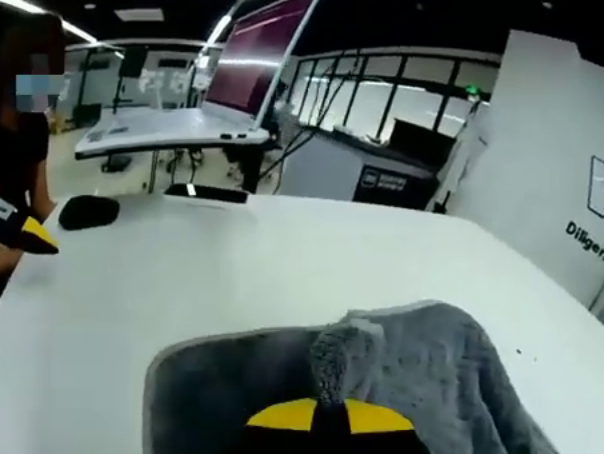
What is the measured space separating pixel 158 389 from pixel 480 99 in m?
3.860

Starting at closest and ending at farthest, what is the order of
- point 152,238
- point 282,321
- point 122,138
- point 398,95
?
point 282,321, point 122,138, point 152,238, point 398,95

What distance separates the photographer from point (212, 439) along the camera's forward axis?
128 millimetres

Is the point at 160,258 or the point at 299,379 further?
the point at 160,258

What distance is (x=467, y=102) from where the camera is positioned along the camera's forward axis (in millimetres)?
2908

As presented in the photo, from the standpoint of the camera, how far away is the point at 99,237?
301 mm

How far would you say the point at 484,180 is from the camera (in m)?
2.141

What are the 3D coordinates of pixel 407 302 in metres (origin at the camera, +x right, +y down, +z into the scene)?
(0.131, 0.092, 0.327)

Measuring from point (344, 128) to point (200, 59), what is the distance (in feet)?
13.731

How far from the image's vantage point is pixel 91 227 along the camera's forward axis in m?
0.316

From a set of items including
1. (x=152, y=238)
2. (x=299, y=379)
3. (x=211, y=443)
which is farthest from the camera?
(x=152, y=238)

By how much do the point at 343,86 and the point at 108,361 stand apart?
5827 millimetres

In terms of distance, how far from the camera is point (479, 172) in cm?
217.3

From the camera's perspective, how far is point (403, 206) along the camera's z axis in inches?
95.19

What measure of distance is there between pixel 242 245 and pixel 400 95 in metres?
4.408

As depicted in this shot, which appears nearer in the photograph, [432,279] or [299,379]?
[299,379]

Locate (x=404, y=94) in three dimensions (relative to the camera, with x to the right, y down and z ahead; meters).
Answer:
(1.513, -2.105, 3.838)

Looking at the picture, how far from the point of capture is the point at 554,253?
65.32 inches

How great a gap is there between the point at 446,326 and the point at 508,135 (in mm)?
2545

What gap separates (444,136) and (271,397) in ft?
11.295

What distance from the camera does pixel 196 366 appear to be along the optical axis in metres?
0.176

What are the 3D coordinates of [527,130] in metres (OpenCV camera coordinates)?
(1.903, -0.946, 1.787)

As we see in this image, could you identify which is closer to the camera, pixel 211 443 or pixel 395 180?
pixel 211 443
